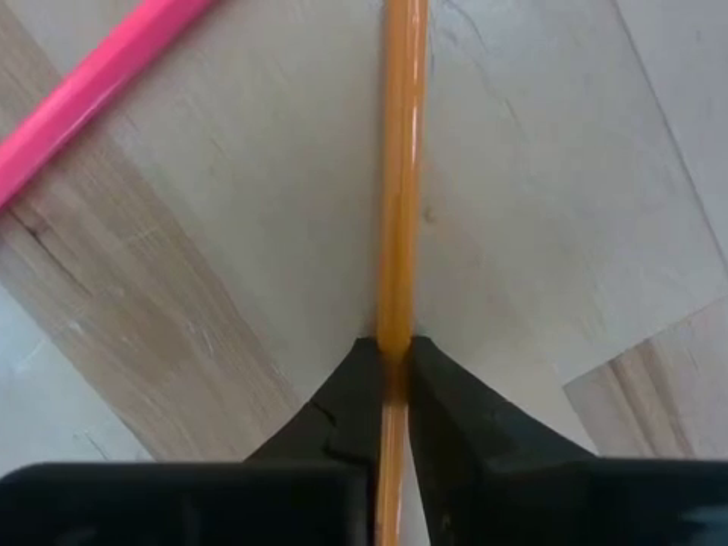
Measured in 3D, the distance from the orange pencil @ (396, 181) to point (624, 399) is 6.9 cm.
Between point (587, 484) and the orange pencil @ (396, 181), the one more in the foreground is point (587, 484).
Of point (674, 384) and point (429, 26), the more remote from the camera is point (674, 384).
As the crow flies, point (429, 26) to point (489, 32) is 1.0 cm.
